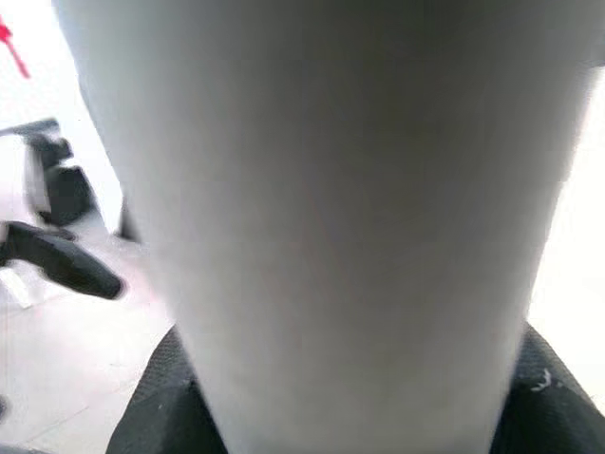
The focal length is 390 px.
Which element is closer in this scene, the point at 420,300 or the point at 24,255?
the point at 420,300

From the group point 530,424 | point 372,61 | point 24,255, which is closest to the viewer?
point 372,61

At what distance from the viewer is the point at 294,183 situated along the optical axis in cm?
4.4

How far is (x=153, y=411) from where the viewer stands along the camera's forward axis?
0.198 feet

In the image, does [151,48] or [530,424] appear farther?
[530,424]

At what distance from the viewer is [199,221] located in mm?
47

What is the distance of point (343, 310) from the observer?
5.1 centimetres

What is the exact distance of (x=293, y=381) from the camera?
0.057 m

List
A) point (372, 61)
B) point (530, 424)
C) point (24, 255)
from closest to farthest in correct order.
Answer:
point (372, 61), point (530, 424), point (24, 255)

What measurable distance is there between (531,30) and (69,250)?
0.879ft

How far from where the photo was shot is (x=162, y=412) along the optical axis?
0.060 m

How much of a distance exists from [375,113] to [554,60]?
0.019 meters

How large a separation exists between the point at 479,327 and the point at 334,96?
0.037 m

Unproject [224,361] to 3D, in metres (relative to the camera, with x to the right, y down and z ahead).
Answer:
(-0.012, 0.020, 0.059)

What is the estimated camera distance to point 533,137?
1.69 inches

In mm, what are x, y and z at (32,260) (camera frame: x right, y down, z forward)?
(-174, 22, 248)

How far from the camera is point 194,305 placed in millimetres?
56

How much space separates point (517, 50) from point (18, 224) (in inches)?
11.30

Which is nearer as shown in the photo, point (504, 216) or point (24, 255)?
point (504, 216)

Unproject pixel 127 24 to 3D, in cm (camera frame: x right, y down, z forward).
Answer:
(-1.7, -2.0, 3.8)

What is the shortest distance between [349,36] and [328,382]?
4.6cm

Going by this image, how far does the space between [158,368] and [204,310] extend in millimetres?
19

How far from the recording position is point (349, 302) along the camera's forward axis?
0.165ft
